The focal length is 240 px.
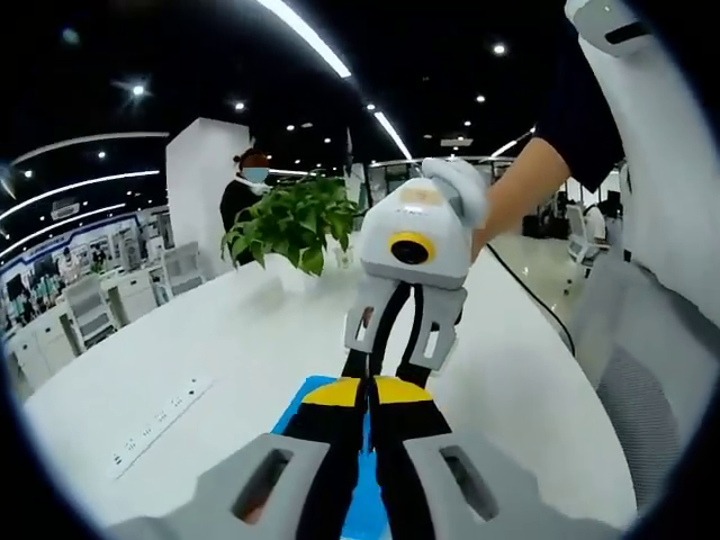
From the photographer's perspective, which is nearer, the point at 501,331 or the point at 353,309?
the point at 353,309

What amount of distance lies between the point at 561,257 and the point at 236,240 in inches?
184.04

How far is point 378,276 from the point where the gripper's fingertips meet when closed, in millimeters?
83

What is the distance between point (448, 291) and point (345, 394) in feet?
0.348

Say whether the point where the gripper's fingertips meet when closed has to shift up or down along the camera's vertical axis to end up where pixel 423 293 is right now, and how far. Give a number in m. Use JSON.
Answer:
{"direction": "up", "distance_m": 0.042}

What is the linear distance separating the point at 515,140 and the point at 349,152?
16.720 feet

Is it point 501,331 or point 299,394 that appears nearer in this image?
point 299,394

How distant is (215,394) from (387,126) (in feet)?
16.477

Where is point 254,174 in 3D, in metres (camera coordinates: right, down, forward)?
(-0.724, -0.630, 1.350)

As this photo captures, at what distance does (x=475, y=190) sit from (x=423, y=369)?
0.389ft

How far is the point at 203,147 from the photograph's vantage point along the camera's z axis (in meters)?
2.282

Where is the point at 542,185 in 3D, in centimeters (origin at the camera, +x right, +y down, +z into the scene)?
(20.6, -10.0, 20.5)

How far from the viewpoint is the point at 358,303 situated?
17.6 cm

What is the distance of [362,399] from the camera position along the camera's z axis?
0.312 feet

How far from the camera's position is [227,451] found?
0.590ft

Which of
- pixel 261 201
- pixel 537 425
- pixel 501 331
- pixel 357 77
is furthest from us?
pixel 357 77

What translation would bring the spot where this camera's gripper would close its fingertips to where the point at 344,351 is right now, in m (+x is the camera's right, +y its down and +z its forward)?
(-0.037, 0.076, 0.264)

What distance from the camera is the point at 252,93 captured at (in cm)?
237.2

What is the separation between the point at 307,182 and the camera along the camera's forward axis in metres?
0.638

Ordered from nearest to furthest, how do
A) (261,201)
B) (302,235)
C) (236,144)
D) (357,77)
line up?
(302,235) → (261,201) → (357,77) → (236,144)

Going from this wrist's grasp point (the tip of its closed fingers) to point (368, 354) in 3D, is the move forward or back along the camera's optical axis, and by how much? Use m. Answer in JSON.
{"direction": "forward", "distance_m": 0.041}

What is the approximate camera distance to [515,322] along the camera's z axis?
37.8 cm

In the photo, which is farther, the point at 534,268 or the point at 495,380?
the point at 534,268

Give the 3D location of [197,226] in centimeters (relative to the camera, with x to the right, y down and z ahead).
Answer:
(-219.8, -58.0, 251.4)

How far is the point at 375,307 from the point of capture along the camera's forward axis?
17.2 cm

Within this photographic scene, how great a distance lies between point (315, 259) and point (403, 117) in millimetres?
4660

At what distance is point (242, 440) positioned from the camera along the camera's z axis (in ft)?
0.659
